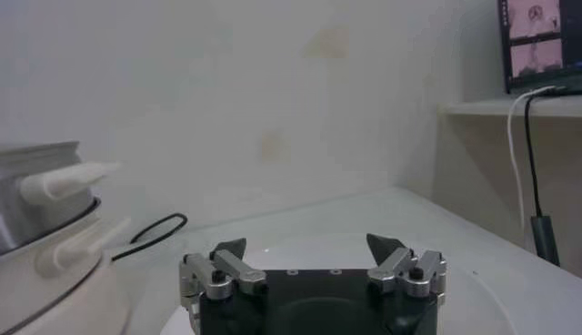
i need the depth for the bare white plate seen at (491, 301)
10.2 inches

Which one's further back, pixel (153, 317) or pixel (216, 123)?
pixel (216, 123)

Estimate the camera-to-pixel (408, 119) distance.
25.7 inches

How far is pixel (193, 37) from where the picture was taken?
21.7 inches

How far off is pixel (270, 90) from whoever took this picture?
23.4 inches

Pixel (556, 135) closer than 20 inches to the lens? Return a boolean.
false

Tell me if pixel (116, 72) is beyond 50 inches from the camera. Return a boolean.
false

